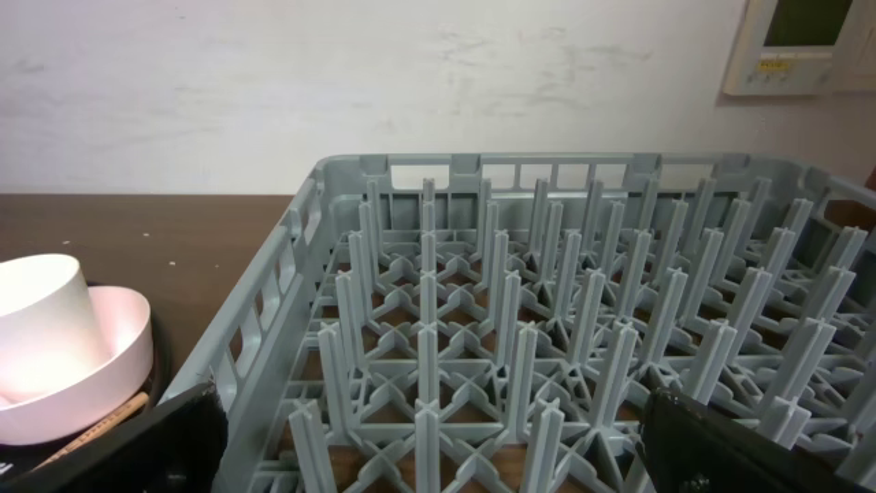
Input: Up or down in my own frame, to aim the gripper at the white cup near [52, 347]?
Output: down
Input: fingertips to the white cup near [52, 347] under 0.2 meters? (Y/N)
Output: N
